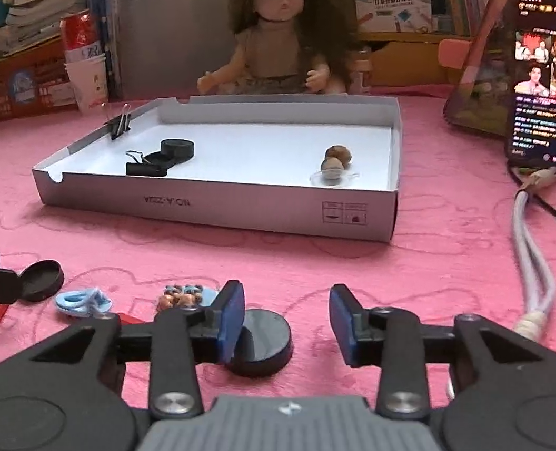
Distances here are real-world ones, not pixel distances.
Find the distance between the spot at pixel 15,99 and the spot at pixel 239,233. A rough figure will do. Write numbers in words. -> Seven hundred fifty-five millimetres
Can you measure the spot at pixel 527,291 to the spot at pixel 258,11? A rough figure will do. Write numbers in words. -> Four hundred seventy-one millimetres
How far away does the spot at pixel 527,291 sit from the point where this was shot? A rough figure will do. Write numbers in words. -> One hundred seventy-seven millimetres
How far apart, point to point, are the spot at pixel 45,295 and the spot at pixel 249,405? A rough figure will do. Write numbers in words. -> Two hundred three millimetres
